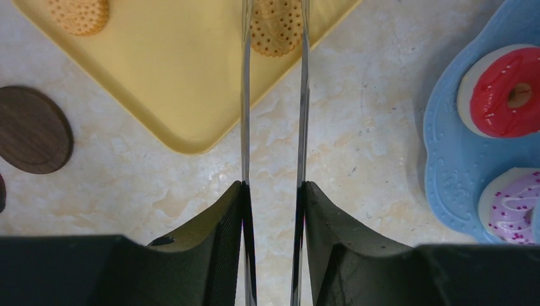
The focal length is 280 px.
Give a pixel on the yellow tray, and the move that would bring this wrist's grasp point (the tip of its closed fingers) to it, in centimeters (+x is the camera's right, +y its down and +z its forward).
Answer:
(178,76), offset (-8.5, -8.7, 9.3)

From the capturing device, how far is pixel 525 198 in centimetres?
21.4

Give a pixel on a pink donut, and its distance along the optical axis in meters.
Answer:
(512, 204), 0.217 meters

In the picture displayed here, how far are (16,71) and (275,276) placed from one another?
331 millimetres

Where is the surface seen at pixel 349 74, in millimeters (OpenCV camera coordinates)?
(63, -66, 231)

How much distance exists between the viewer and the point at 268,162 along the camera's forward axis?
26.4cm

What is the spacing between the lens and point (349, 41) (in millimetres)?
222

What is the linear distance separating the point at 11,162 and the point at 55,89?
3.90 inches

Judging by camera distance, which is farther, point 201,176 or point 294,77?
point 201,176

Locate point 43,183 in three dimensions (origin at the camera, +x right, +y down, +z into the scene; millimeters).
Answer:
(-252, 33, 297)

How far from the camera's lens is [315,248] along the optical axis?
0.349 ft

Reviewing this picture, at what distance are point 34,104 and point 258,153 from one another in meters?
0.220

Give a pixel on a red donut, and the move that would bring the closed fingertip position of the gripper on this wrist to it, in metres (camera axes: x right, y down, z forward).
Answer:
[506,92], offset (0.161, -0.061, 0.040)

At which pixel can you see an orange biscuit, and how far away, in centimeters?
[276,25], 20.5 centimeters

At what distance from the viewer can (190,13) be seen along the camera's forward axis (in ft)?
0.735

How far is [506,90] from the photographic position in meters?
0.188

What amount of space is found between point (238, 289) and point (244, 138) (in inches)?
7.17

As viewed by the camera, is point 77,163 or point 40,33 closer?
point 40,33

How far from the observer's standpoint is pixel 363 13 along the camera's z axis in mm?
215

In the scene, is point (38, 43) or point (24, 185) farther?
point (24, 185)

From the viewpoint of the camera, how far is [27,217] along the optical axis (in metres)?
0.315
